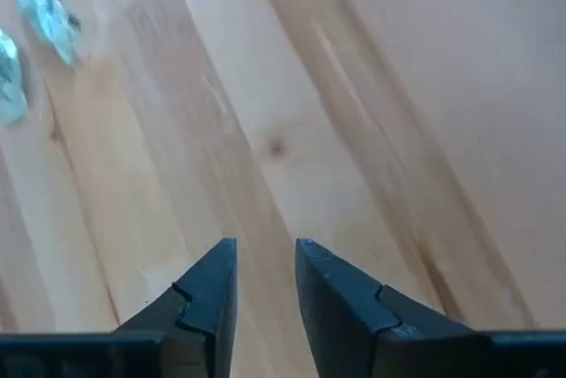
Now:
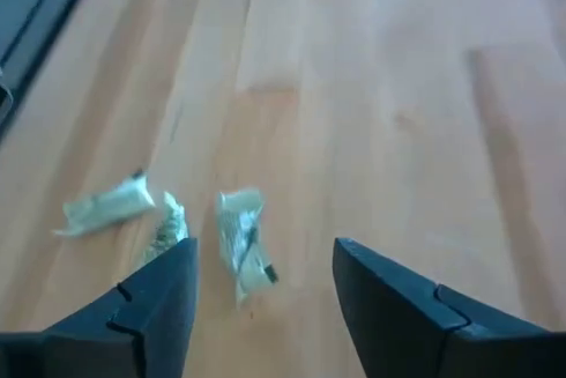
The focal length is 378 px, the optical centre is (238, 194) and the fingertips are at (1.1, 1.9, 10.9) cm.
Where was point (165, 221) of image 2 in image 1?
out of view
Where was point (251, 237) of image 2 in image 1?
[50, 7]
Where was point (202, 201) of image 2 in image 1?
[15, 20]
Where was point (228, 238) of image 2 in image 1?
[37, 22]
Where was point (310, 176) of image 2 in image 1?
out of view
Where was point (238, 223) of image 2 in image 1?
[36, 4]
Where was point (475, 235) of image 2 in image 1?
out of view
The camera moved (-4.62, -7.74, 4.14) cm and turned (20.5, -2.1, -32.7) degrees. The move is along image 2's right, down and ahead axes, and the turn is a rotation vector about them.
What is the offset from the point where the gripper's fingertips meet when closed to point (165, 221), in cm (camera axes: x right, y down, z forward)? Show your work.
Same point in image 1: out of view, so can't triangulate
Depth by eye ≈ 19.2 cm
Right of the camera = (x - centre x) · depth / focal length = (165 - 238) · 19.2 / 378 = -3.7 cm
Down from the camera = (y - centre y) · depth / focal length = (221 - 194) · 19.2 / 378 = 1.4 cm
Offset = (right, down, depth) - fingertips = (-3.7, 1.4, 19.2) - (1.1, 1.9, 10.9) = (-4.8, -0.5, 8.3) cm
Between the fingers? no
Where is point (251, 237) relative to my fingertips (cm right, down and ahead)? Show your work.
Same point in image 1: (50, 7)
Lens distortion: small
Without the rotation = (50, 7) rotated by (-20.5, 2.1, 32.7) degrees = (167, 95)
Shift in y = 95 - 237 = -142 px
Pixels from centre = 95 - 194 = -99 px
Depth = (focal length · move down - pixels from centre · move ahead) / shift = (378 · (-7.74) - (-99) · 4.14) / (-142) = (-2925.72 - (-409.86)) / (-142) = -2515.86 / (-142) = 17.7 cm
Right of the camera = (x - centre x) · depth / focal length = (251 - 238) · 17.7 / 378 = 0.6 cm
Down from the camera = (y - centre y) · depth / focal length = (237 - 194) · 17.7 / 378 = 2.0 cm
Offset = (right, down, depth) - fingertips = (0.6, 2.0, 17.7) - (1.1, 1.9, 10.9) = (-0.5, 0.1, 6.8) cm
Between the fingers? no
